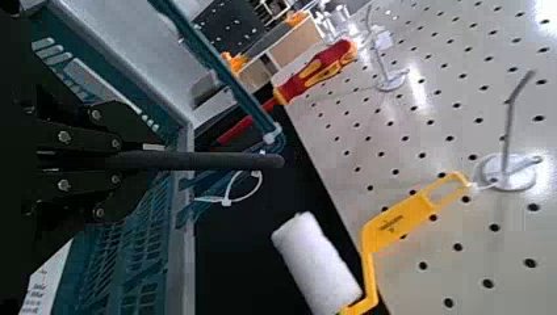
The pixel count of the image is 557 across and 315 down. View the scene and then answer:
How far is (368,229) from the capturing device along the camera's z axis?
0.774 feet

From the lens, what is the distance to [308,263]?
0.737ft

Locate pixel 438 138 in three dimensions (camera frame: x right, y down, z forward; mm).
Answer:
(152, -20, 272)

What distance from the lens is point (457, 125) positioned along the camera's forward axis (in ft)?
0.881

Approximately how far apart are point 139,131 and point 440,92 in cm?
29.8

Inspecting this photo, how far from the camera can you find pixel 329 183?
317 mm

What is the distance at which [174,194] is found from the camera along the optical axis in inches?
11.29

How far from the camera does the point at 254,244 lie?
0.340 m

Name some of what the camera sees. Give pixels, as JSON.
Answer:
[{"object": "black wrench", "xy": [197, 160]}]

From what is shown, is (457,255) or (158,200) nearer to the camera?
(457,255)

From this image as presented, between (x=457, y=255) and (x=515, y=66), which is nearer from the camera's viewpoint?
(x=457, y=255)

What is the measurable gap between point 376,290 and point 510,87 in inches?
8.76

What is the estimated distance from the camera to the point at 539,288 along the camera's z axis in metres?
0.177

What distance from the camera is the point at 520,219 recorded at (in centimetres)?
20.1

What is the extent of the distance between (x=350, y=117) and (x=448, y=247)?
189 mm

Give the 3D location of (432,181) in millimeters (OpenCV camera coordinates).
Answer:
(136, 20, 251)

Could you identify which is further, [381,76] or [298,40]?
[298,40]

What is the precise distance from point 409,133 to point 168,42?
3.910 metres
